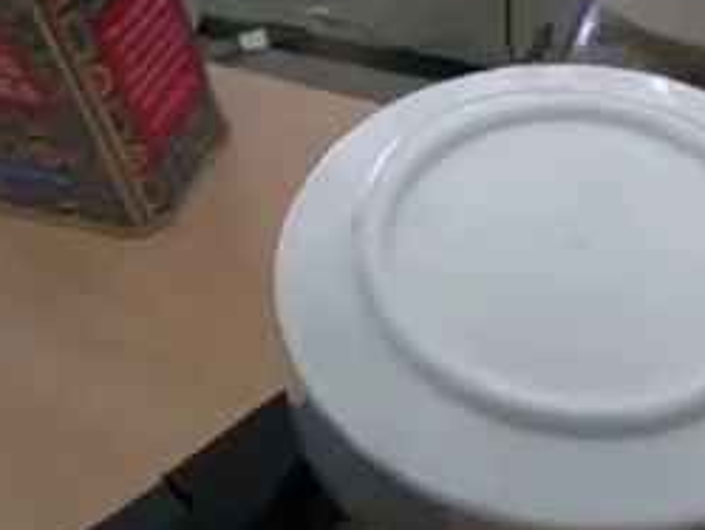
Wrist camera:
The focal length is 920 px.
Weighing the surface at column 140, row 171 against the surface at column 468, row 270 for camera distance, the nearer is the surface at column 468, row 270.
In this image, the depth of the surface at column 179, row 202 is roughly 235 mm.
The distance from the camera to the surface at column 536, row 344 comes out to 64 mm.
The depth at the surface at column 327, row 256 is 72 mm.
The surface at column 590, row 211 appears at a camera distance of 71 mm.
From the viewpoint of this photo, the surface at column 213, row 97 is 244 mm away.
